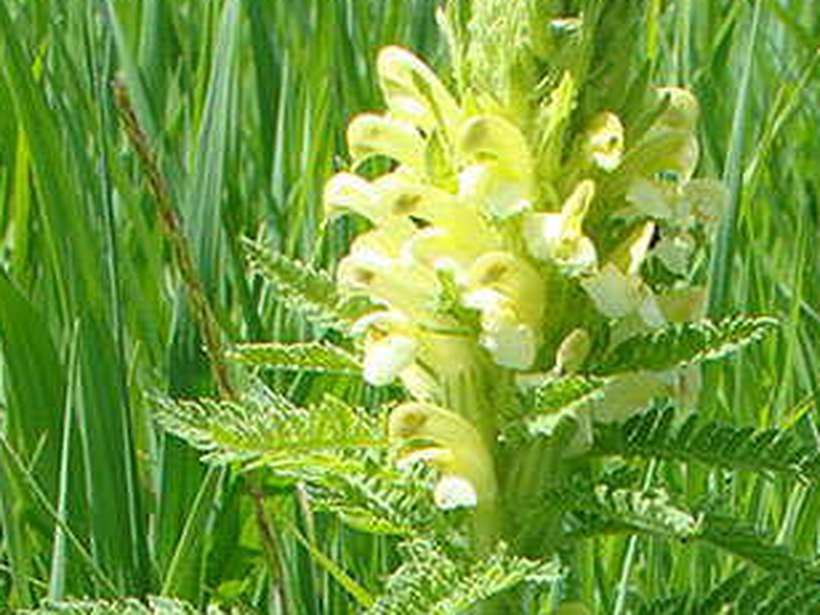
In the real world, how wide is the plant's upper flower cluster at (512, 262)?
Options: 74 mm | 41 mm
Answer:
74 mm
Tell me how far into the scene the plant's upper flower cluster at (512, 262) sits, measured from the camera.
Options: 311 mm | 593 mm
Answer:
593 mm
